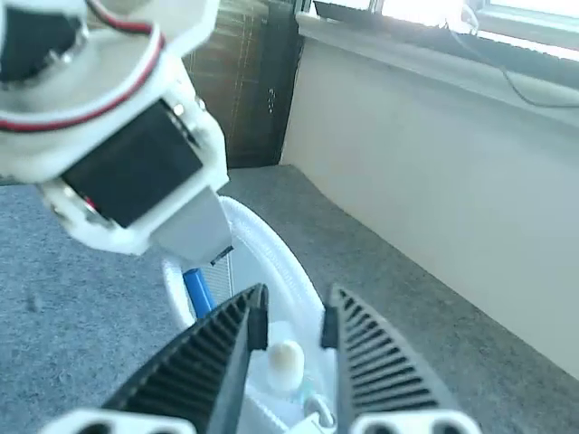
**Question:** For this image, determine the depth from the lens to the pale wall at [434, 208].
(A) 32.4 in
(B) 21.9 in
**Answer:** B

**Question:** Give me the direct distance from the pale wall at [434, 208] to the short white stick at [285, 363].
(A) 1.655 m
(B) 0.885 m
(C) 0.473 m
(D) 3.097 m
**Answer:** C

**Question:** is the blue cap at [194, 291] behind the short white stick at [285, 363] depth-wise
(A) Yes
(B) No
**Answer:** A

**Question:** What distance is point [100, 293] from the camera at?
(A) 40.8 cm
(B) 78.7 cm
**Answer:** A

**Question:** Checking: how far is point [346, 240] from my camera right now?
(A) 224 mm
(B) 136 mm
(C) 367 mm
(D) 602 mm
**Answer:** D

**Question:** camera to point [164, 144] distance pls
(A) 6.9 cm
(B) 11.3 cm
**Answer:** B

